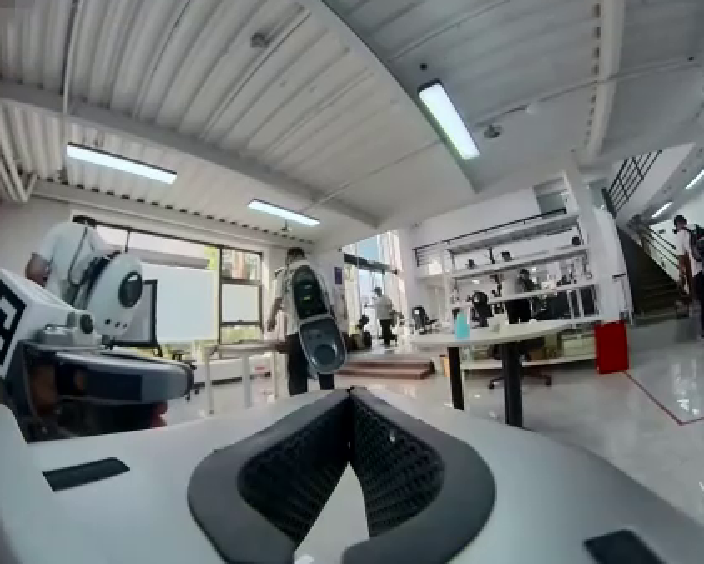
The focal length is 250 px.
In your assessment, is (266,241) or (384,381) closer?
(384,381)

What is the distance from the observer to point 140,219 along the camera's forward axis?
3.339 m

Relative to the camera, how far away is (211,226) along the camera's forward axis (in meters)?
4.114

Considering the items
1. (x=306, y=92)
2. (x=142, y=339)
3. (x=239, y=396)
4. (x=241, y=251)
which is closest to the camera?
(x=142, y=339)

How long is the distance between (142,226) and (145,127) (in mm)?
2288

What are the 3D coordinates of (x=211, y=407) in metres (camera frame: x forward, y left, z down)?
(2.503, 1.595, 1.457)

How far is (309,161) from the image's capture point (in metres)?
2.937

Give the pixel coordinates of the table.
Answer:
(517, 331)

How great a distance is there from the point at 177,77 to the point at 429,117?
2.361 meters

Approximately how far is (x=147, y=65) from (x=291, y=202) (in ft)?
9.070

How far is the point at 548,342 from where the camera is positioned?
2824 mm

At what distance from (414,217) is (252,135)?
3.041 metres

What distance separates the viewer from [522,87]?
1.820m

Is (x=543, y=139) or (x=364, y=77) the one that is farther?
(x=543, y=139)

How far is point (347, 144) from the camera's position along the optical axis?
8.816 ft

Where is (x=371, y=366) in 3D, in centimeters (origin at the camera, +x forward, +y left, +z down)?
(444.4, -34.9, 152.2)

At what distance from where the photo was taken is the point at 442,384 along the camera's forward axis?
10.300 feet

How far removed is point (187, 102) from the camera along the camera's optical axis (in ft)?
5.770
